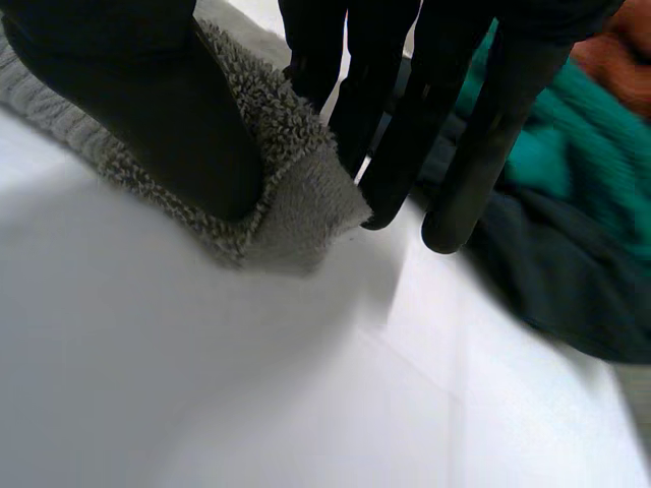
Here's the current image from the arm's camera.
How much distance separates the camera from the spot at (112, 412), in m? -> 0.081 meters.
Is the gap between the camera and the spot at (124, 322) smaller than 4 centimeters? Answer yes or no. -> No.
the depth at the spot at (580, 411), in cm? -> 19.2 centimeters.
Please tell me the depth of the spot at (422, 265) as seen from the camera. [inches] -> 7.4 inches.
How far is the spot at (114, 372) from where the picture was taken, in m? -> 0.085 meters.
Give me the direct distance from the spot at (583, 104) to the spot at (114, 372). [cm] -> 22.1 centimeters.
